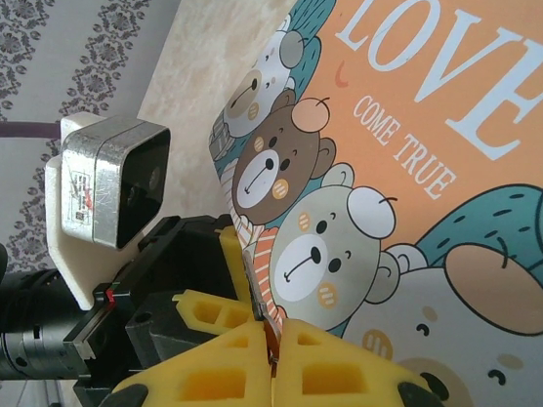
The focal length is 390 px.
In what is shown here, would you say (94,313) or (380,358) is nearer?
(380,358)

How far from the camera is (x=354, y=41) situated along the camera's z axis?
0.436 ft

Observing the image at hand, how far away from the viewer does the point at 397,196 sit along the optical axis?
101 mm

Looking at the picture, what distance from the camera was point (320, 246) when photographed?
0.385 feet

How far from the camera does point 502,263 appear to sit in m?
0.077

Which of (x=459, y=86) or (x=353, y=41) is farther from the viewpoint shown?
(x=353, y=41)

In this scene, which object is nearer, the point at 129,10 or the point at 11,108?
the point at 11,108

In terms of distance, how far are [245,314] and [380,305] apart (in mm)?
61

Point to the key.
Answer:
(258,305)

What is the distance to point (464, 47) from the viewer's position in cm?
9.9

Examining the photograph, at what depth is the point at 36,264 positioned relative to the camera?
2.124ft

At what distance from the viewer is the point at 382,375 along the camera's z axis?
0.219 ft

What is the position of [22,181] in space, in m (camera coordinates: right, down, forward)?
(-0.409, -0.037, 0.620)

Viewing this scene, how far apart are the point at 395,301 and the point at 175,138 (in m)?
0.407

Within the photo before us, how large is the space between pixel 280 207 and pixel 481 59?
2.99 inches

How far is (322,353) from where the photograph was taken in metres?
0.074

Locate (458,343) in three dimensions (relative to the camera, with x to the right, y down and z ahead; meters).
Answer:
(0.039, 0.029, 0.080)

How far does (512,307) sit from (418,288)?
0.020m
